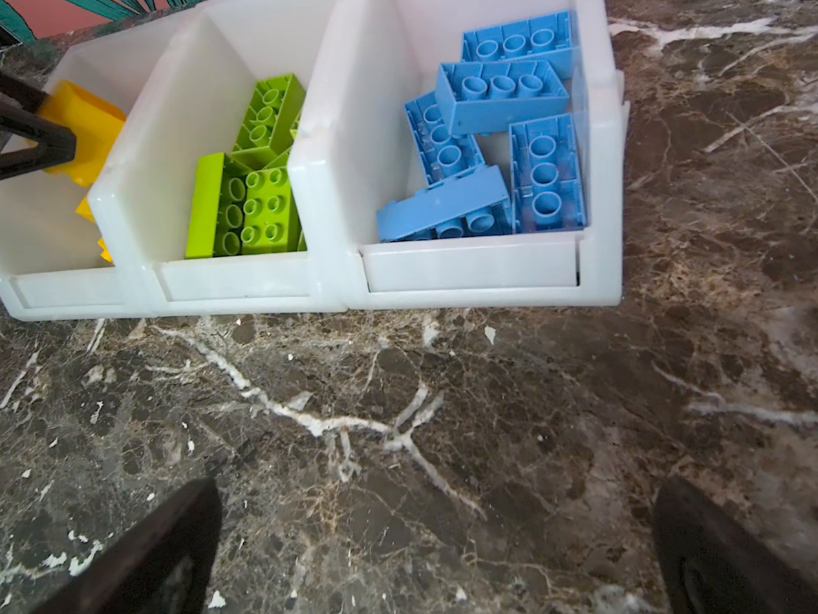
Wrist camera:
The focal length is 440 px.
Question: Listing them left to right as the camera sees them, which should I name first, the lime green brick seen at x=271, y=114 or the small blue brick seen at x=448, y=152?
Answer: the lime green brick

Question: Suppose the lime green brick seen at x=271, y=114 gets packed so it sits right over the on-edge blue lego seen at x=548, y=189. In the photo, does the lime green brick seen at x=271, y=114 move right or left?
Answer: right

